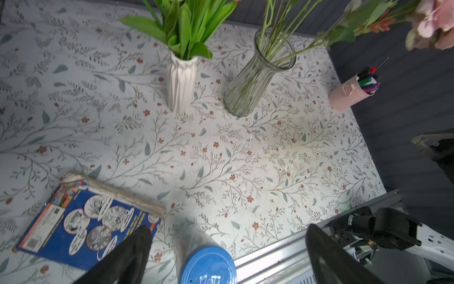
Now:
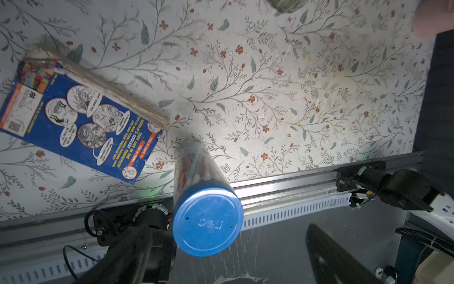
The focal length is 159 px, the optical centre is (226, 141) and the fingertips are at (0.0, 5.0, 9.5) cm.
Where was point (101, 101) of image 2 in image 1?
[111, 204]
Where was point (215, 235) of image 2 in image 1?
out of view
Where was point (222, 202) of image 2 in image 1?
[217, 259]
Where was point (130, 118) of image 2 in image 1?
[133, 213]
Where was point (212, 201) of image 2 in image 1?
[209, 259]
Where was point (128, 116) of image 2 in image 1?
[132, 212]
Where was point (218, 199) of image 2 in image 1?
[214, 257]
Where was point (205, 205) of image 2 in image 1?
[204, 265]
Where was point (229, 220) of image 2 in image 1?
[225, 277]
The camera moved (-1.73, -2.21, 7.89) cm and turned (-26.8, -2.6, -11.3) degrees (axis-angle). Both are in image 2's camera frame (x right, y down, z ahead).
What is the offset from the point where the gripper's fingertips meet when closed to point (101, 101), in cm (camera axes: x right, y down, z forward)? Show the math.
In image 1: (111, 204)
Lens distortion: small
Corrected for the turn = (111, 204) rotated by (26.8, 2.6, 11.3) degrees = (123, 105)
Parallax in x = 123 − 101 = 22 px
Pixels from centre = 123 − 226 = -103 px
Depth = (focal length × move right − pixels from centre × move ahead) ÷ parallax = (159 × (-1.73) − (-103) × 7.89) ÷ 22 = (-275.07 − (-812.67)) ÷ 22 = 537.6 ÷ 22 = 24.4 cm
Right of the camera ≈ -19.3 cm
Down from the camera ≈ -5.9 cm
Offset = (right, down, depth) − fingertips = (-19.3, -5.9, 24.4) − (0.0, 5.0, 9.5) = (-19.3, -10.9, 14.9) cm
Would closing now pinch that exact spot? no
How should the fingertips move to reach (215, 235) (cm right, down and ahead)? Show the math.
In image 1: out of view, so can't triangulate
Estimated depth ≈ 14.5 cm
Right of the camera ≈ -1.0 cm
Down from the camera ≈ 8.0 cm
Offset = (right, down, depth) − fingertips = (-1.0, 8.0, 14.5) − (0.0, 5.0, 9.5) = (-1.0, 3.0, 5.0) cm
Would closing now pinch that exact spot? no
